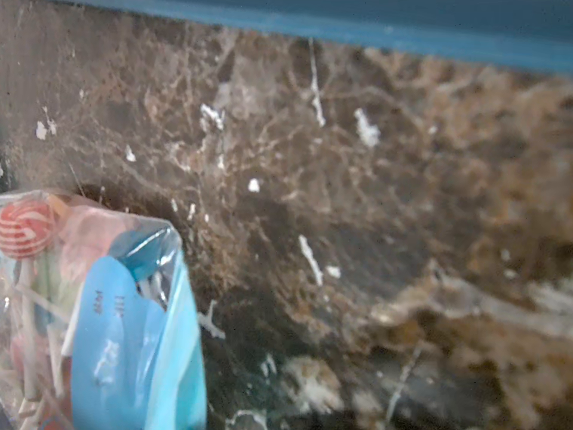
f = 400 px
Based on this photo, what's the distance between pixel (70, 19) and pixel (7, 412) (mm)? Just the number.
136
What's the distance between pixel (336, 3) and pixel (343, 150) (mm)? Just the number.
24
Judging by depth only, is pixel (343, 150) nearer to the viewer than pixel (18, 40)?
yes
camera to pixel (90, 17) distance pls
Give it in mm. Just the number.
122
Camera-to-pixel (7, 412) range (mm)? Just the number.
139
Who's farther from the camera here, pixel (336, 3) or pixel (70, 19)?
pixel (70, 19)
